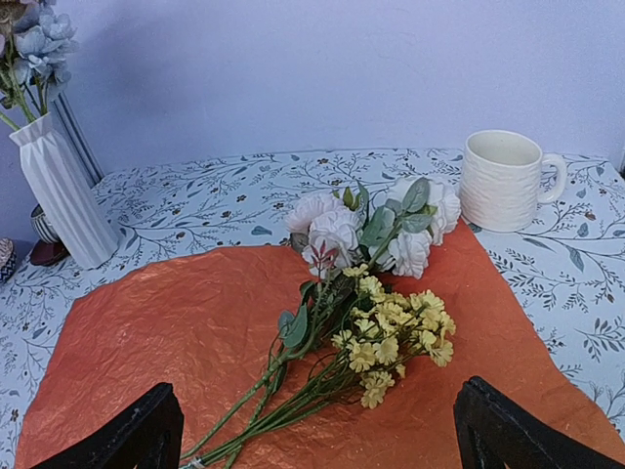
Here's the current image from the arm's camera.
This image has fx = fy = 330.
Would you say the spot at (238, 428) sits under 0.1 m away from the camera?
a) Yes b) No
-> b
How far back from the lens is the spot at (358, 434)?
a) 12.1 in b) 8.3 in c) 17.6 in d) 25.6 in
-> b
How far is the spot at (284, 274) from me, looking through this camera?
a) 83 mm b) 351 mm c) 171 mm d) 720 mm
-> b
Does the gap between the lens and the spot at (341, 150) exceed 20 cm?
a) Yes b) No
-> a
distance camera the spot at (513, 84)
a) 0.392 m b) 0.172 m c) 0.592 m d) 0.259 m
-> a
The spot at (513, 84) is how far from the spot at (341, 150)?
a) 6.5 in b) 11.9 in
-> b
